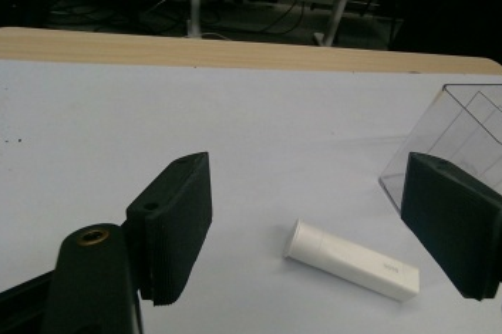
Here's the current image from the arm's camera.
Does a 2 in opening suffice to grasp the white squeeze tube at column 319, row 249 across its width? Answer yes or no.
Yes.
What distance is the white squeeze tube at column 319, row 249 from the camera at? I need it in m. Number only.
0.197
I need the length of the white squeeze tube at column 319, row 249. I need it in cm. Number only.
8.8
